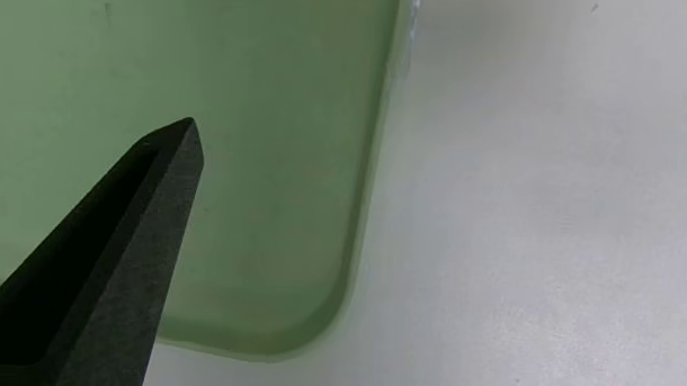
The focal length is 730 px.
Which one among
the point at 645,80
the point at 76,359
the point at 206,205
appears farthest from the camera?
the point at 206,205

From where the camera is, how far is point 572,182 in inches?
10.24

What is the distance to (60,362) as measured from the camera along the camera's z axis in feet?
0.247

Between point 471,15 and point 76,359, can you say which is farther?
point 471,15

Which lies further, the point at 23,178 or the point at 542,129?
the point at 23,178

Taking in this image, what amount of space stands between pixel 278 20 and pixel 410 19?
4.8 centimetres

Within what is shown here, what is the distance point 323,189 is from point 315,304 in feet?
0.142

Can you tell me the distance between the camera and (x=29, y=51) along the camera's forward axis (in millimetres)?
282

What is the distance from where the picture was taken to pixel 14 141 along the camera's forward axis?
28.6 cm

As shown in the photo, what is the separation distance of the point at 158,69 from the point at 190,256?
70 millimetres

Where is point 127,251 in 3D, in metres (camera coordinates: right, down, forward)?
(-0.025, 0.007, 0.091)

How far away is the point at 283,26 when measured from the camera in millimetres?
268

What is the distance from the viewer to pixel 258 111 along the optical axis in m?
0.272

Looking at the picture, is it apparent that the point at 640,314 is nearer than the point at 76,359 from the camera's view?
No

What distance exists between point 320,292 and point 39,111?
12.4 cm

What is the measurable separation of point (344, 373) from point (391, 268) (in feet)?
0.144

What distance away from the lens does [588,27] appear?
0.254 metres

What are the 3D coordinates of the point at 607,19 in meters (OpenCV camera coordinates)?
(0.095, -0.062, 0.253)

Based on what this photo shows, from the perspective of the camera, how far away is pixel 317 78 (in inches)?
10.56

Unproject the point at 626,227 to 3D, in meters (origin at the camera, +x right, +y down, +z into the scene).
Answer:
(0.104, 0.013, 0.259)

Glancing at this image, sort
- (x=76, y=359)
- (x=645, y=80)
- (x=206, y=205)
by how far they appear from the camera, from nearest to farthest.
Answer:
1. (x=76, y=359)
2. (x=645, y=80)
3. (x=206, y=205)

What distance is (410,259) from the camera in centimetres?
27.1

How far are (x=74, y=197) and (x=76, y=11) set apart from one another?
0.069 metres
